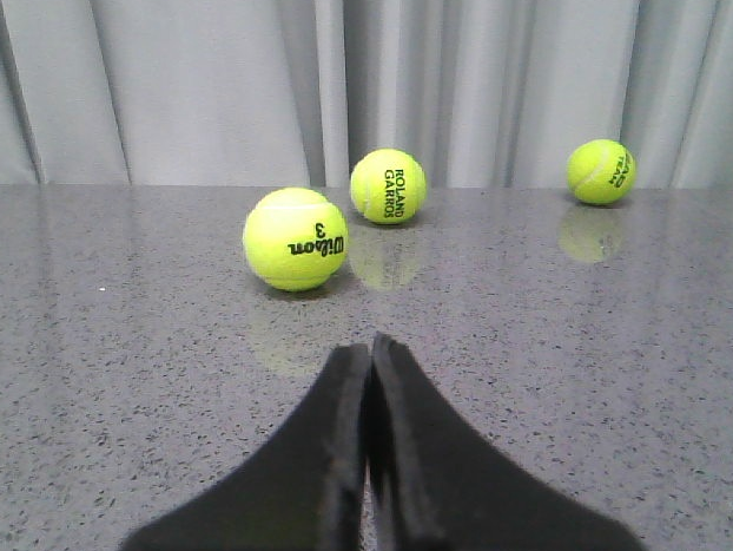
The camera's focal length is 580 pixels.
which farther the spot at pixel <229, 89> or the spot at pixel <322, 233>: the spot at pixel <229, 89>
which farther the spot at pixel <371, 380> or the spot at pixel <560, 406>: the spot at pixel <560, 406>
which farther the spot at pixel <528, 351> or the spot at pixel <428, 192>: the spot at pixel <428, 192>
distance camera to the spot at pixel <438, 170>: 66.3 cm
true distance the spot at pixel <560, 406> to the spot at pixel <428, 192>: 38.4 cm
